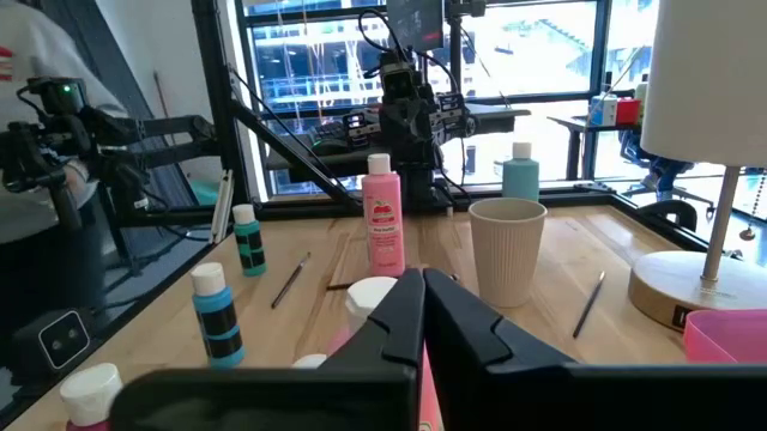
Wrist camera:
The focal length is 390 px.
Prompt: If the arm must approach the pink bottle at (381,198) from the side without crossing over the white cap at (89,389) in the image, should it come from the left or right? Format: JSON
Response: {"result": "right"}

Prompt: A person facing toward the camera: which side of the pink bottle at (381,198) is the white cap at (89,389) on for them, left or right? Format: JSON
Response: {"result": "right"}

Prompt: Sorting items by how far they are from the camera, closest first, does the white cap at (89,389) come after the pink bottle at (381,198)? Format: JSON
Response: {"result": "no"}

